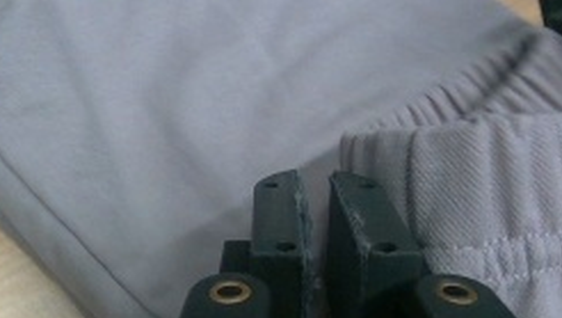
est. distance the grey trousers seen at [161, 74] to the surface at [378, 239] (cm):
10.8
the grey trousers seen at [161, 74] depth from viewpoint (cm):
16.3
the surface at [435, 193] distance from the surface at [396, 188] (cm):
0.8
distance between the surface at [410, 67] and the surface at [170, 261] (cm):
12.1
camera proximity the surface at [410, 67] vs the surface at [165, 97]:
surface at [165, 97]
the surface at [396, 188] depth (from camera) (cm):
10.5
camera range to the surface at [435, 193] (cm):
10.3
